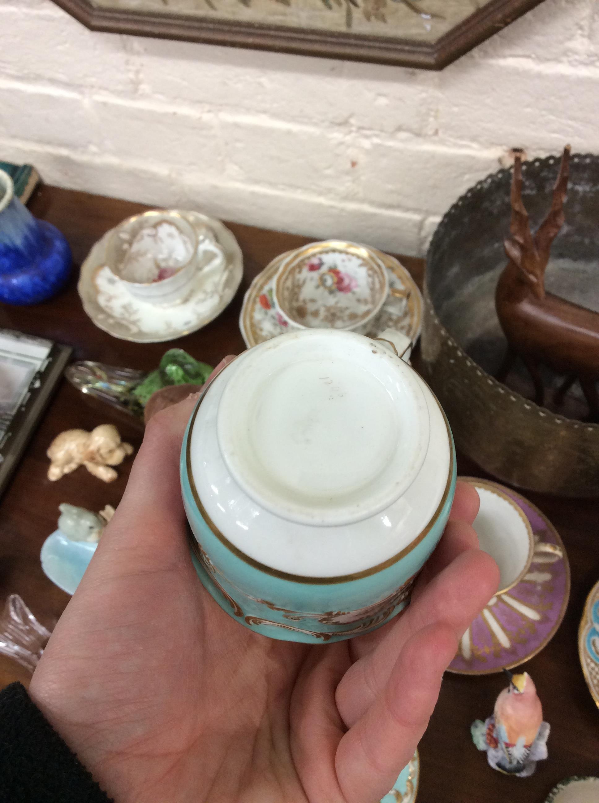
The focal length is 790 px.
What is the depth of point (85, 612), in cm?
43.3
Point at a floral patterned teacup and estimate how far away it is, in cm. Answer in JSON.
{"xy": [331, 287], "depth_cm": 65.1}
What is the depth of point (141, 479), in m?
0.469
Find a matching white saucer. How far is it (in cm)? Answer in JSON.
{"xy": [155, 317], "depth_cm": 65.7}
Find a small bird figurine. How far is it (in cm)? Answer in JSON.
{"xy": [514, 729], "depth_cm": 46.0}
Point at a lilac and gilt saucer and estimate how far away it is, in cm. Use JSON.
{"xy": [520, 604], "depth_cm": 51.3}
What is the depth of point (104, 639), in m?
0.427
